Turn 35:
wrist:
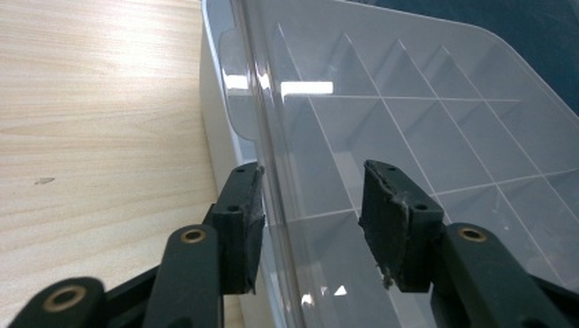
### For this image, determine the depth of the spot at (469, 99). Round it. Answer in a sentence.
The depth of the spot at (469, 99) is 27 cm.

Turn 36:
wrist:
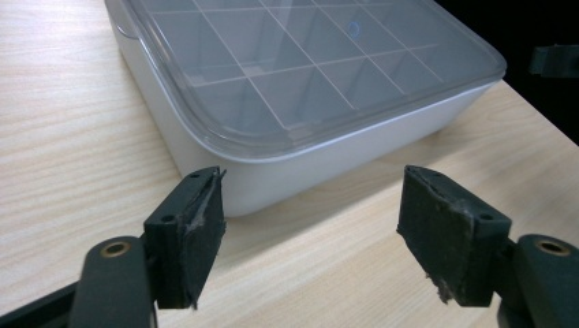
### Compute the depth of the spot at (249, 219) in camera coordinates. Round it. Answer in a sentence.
The spot at (249, 219) appears at a camera distance of 21 cm.

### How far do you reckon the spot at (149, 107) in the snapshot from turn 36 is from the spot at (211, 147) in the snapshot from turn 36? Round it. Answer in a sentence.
Taking depth into account, the spot at (149, 107) in the snapshot from turn 36 and the spot at (211, 147) in the snapshot from turn 36 are 12 cm apart.

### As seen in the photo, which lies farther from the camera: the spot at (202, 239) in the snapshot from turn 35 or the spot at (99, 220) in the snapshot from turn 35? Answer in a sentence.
Between the spot at (99, 220) in the snapshot from turn 35 and the spot at (202, 239) in the snapshot from turn 35, the one that lies farther from the camera is the spot at (99, 220) in the snapshot from turn 35.

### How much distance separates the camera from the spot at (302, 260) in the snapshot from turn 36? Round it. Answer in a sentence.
From where the picture was taken, the spot at (302, 260) in the snapshot from turn 36 is about 20 cm away.

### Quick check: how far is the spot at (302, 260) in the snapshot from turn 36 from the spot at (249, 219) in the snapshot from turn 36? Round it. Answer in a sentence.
Going straight from the spot at (302, 260) in the snapshot from turn 36 to the spot at (249, 219) in the snapshot from turn 36 covers 5 cm.

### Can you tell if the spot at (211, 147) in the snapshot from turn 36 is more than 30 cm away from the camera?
nope

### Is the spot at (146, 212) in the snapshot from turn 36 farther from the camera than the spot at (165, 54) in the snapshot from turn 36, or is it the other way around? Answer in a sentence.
As for the spot at (146, 212) in the snapshot from turn 36 and the spot at (165, 54) in the snapshot from turn 36, the farther away is the spot at (146, 212) in the snapshot from turn 36.

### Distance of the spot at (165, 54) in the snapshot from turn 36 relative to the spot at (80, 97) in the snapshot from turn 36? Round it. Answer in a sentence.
Taking depth into account, the spot at (80, 97) in the snapshot from turn 36 and the spot at (165, 54) in the snapshot from turn 36 are 12 cm apart.

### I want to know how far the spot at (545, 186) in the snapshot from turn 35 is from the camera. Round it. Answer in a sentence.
The camera sees the spot at (545, 186) in the snapshot from turn 35 at a depth of 24 cm.

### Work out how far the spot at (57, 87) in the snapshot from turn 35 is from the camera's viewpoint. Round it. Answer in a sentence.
The z-distance from the camera to the spot at (57, 87) in the snapshot from turn 35 is 20 cm.

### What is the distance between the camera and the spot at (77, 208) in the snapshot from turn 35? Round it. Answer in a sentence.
The spot at (77, 208) in the snapshot from turn 35 is at a depth of 17 cm.

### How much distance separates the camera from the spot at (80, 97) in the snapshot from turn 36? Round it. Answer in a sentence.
The z-distance from the camera to the spot at (80, 97) in the snapshot from turn 36 is 22 cm.

